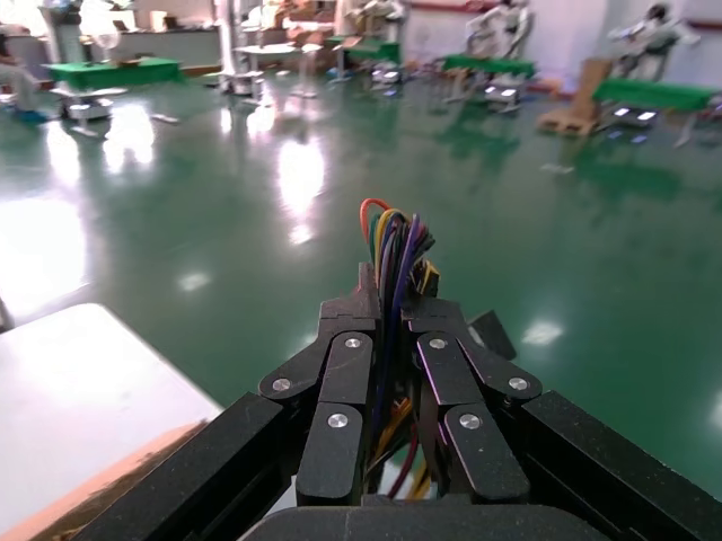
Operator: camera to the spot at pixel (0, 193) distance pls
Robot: 314.1 cm or so.
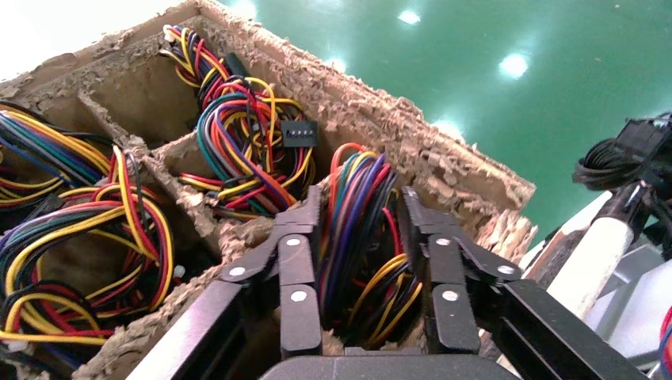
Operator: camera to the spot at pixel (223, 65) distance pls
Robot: 22.4 cm or so.
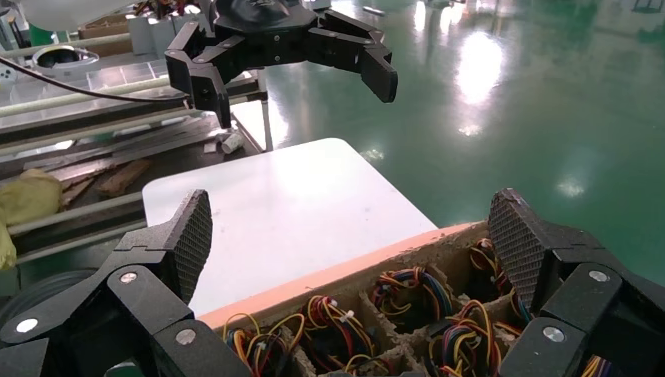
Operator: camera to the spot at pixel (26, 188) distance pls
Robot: 133.3 cm or so.
